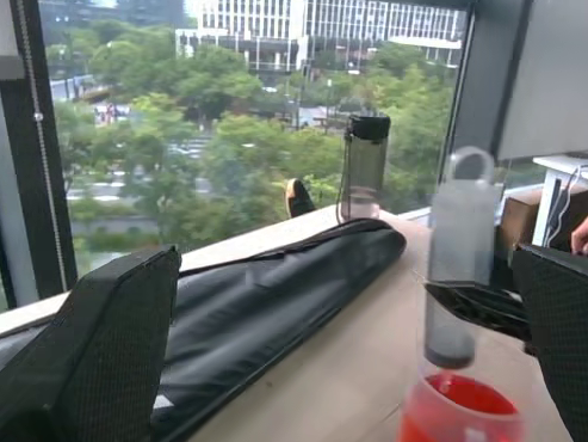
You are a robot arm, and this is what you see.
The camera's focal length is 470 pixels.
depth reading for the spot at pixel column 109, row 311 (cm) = 7
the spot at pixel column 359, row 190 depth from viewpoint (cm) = 72
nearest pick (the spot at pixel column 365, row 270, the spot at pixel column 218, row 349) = spot at pixel column 218, row 349
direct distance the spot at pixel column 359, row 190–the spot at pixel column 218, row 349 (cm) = 37
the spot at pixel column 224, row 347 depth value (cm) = 44
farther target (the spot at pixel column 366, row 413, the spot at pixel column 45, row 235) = spot at pixel column 45, row 235
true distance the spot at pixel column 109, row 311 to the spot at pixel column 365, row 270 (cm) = 52
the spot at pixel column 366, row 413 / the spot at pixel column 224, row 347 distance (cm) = 14
